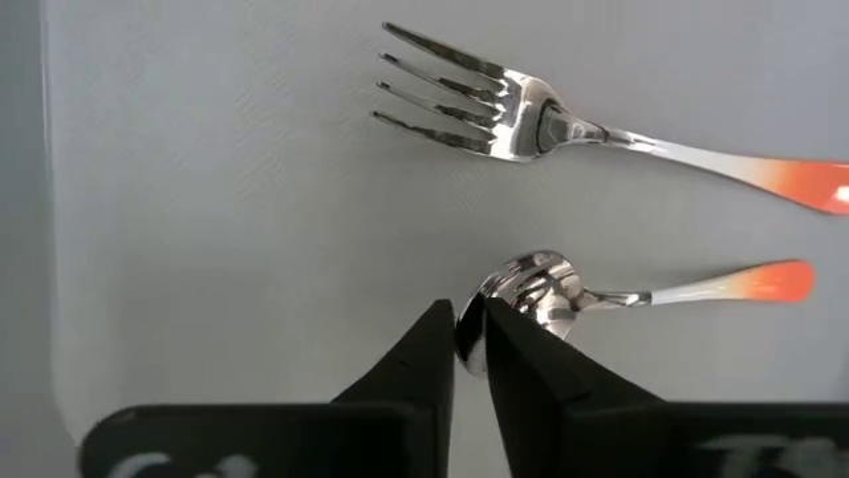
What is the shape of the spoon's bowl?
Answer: Rounded oval
What move in the gripper's own frame would carry the fingertips to the fork at column 584, row 126?
Answer: Right: 40 mm; up: 43 mm; forward: 48 mm
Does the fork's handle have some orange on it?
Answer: Yes, at the end
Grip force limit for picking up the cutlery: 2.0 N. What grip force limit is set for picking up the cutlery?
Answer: The grip force limit is 2.0 N.
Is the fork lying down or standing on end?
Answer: The fork is lying down on the grey surface.
How much do the fingers need to go left or right to get in line with the spoon at column 624, row 299?
Answer: Right: 62 mm
